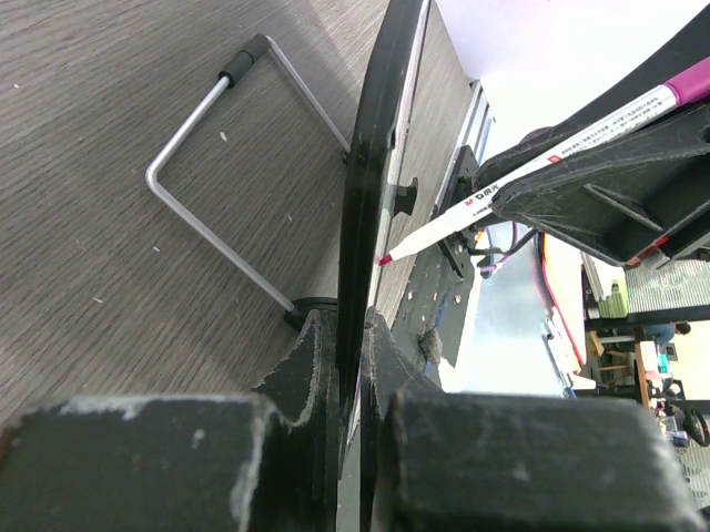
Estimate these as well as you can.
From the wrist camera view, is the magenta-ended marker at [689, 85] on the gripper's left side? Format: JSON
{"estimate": false}

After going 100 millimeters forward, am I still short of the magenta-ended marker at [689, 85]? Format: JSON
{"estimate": false}

